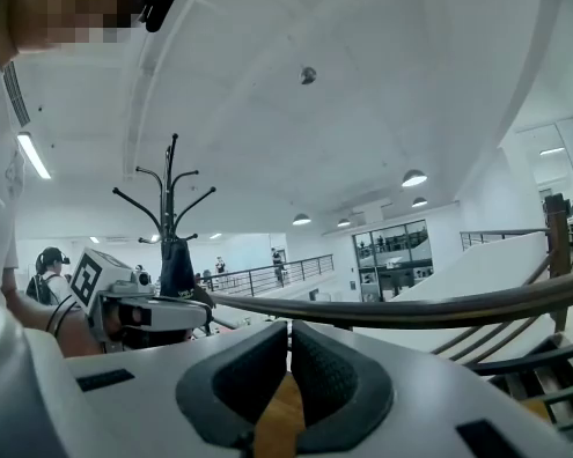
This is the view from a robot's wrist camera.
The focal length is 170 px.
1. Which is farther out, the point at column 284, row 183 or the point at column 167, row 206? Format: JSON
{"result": "point at column 284, row 183"}
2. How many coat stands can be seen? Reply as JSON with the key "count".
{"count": 1}
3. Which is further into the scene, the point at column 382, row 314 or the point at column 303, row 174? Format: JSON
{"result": "point at column 303, row 174"}
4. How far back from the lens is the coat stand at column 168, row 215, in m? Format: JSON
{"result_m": 0.60}
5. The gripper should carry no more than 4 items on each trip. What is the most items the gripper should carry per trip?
4 items
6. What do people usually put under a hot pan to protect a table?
A trivet or heatproof mat
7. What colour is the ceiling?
The ceiling is white.
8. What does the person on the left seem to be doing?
Working with hand-held grippers
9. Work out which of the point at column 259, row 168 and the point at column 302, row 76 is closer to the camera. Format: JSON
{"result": "point at column 302, row 76"}
